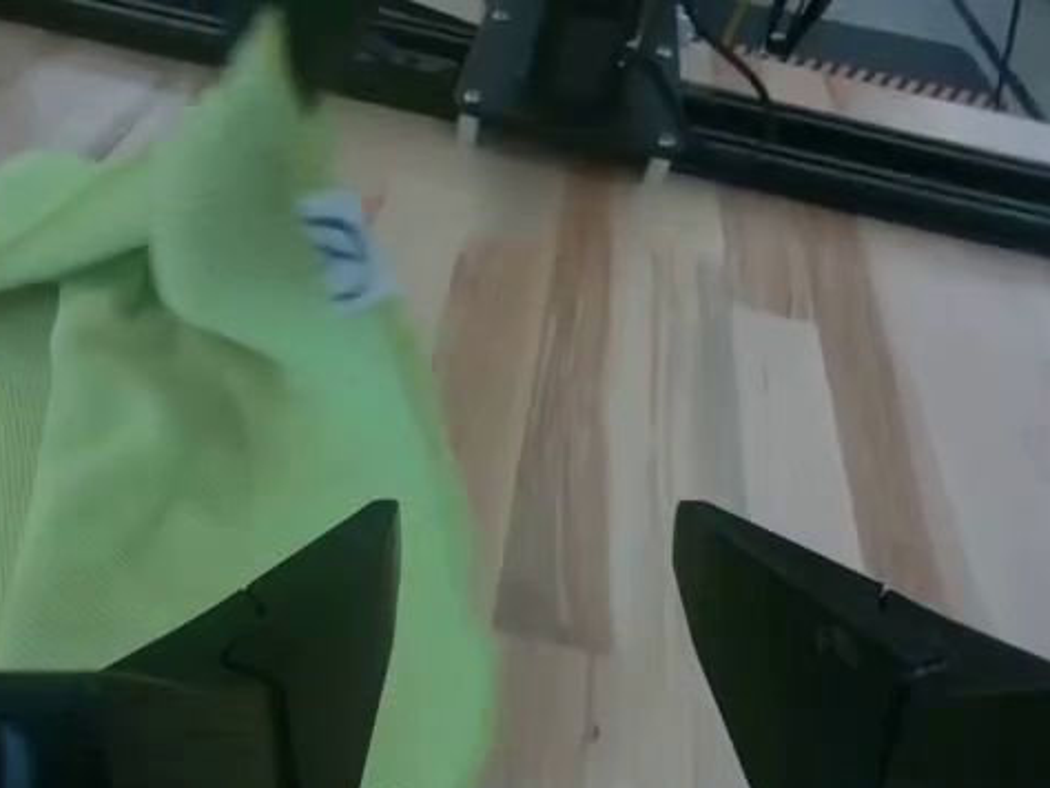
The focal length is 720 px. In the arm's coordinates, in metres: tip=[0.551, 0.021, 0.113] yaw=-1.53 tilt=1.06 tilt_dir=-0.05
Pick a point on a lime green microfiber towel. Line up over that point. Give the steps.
Lime green microfiber towel: pixel (169, 410)
Spot straight below the gripper: (433, 744)
Gap right in the image ≈ -0.096 m
Gap up in the image ≈ 0.097 m
Image right, in the arm's axes = (cos(yaw), sin(yaw)) = (cos(-1.53), sin(-1.53)) = (0.041, -0.999)
Image up, in the arm's axes = (-sin(yaw), cos(yaw)) = (0.999, 0.041)
Move = gap right × image right + gap up × image up = -0.096 × (0.041, -0.999) + 0.097 × (0.999, 0.041) = (0.093, 0.100) m
New position = tip + move = (0.551, 0.021) + (0.093, 0.100) = (0.644, 0.121) m
Distance to move = √(0.093² + 0.100²) = 0.137 m
Already lined up (within 0.02 m)? 0.137 ≥ 0.02, so no
